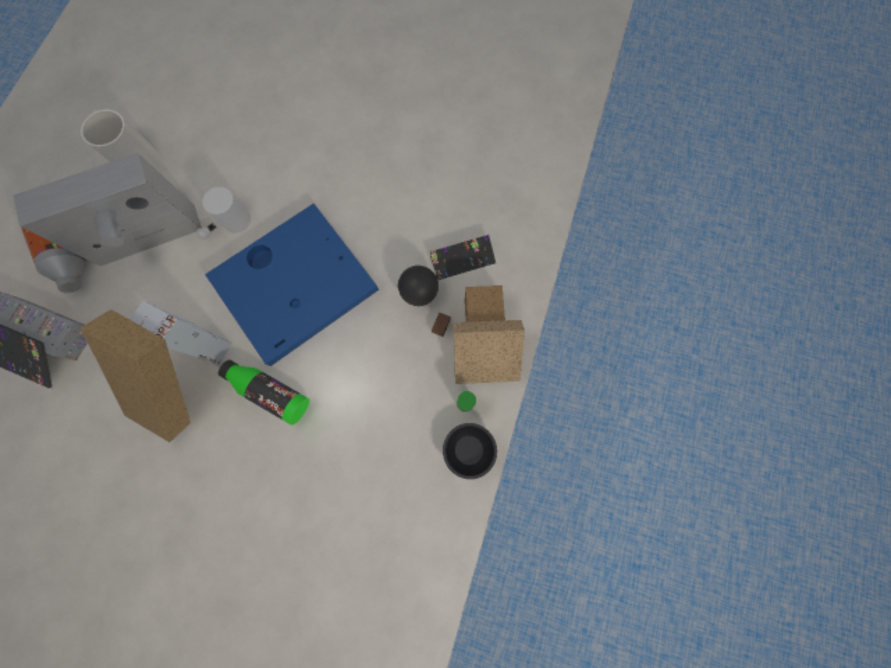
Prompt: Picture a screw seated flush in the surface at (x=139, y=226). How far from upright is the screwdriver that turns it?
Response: around 88 degrees

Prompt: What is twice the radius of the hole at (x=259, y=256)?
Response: around 4 cm

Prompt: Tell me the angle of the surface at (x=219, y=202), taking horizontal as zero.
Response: around 0 degrees

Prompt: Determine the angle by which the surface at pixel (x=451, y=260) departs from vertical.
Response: around 63 degrees

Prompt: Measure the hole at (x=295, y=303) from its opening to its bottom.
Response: around 1 cm

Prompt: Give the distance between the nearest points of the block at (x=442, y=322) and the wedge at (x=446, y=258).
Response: around 6 cm

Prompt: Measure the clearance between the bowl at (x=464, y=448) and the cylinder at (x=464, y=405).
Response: around 2 cm

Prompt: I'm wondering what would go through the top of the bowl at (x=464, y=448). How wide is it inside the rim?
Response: around 7 cm

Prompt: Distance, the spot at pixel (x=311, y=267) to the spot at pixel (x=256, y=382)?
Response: around 20 cm

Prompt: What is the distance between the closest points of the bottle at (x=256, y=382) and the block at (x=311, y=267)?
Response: around 1 cm

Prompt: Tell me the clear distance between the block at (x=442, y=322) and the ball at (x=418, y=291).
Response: around 2 cm

